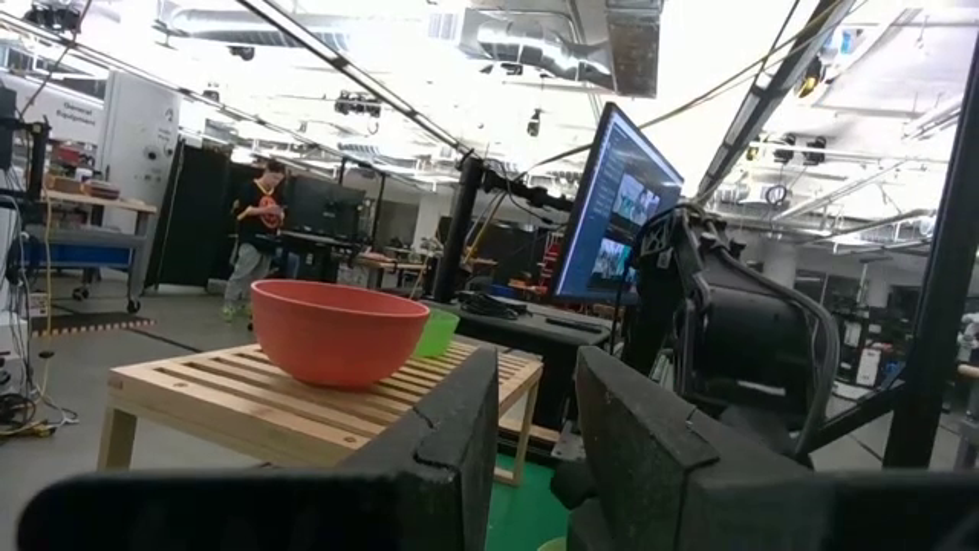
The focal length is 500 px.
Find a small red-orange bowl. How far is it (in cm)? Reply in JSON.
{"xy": [338, 331], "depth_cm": 36.0}
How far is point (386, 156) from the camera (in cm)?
535.9
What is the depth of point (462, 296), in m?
1.371
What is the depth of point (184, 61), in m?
5.115
